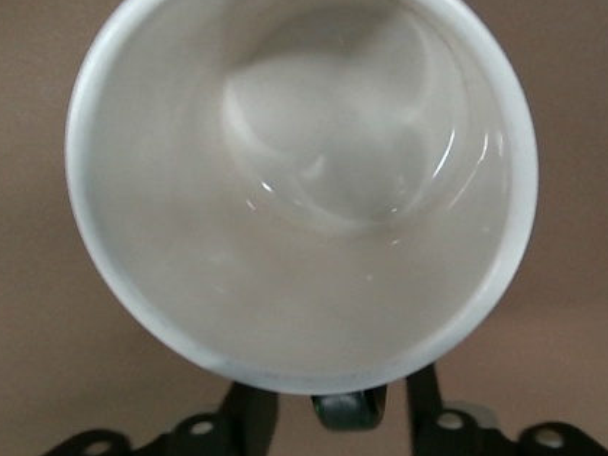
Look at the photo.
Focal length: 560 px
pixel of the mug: (303, 161)
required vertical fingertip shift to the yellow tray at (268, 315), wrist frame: Not in the image.
